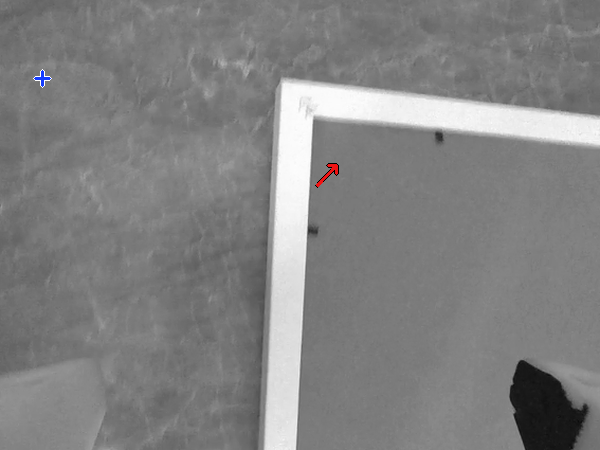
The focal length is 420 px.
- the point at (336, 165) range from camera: 239 millimeters.
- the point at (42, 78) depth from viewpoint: 219 millimeters.
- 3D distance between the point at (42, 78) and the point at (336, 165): 164 millimeters.
